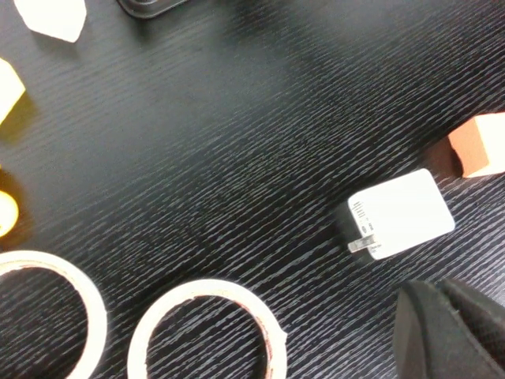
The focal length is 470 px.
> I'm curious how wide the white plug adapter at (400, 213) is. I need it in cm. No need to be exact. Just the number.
5
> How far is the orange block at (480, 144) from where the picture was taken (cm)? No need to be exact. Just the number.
34
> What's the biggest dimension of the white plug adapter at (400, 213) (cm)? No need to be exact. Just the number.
7
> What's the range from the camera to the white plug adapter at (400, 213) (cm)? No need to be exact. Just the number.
32
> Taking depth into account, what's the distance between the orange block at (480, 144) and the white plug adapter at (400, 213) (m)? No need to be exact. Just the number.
0.08
